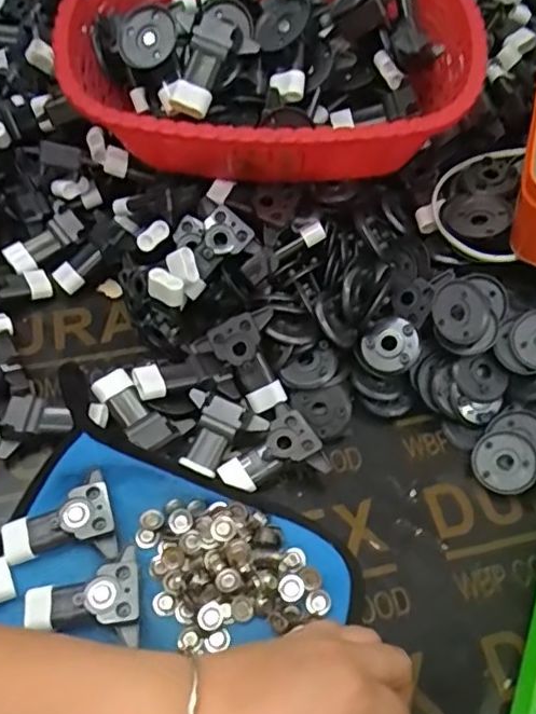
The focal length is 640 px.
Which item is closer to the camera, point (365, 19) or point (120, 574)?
point (120, 574)

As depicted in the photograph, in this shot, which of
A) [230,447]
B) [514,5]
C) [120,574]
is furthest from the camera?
[514,5]

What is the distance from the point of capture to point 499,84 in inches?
20.97

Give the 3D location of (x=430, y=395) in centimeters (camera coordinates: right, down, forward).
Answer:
(11.5, 2.7, 44.4)

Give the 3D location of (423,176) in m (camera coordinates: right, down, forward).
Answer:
(0.115, -0.133, 0.477)

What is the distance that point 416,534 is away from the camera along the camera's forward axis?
15.76 inches

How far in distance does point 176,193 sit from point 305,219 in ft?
0.32

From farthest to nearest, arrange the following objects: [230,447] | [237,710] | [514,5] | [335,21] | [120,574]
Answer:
[514,5] > [335,21] > [230,447] > [120,574] > [237,710]

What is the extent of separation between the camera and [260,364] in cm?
43.2

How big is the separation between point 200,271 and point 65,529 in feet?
0.67

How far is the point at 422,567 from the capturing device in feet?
1.27

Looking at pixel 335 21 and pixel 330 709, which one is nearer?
pixel 330 709

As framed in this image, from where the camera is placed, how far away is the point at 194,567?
371 mm

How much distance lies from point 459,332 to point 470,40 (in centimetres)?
19.8

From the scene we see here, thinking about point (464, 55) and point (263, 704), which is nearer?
point (263, 704)

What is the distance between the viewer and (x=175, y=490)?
1.318ft

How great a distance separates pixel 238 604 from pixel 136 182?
0.32 m

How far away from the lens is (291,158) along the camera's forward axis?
43.3 cm

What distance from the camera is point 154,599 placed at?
1.216 feet

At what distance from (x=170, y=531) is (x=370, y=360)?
17.5 centimetres

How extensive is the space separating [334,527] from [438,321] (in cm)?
15.3

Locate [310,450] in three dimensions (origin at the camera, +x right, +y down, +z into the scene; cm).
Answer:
(2.7, 6.0, 40.6)

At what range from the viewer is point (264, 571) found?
1.209 feet
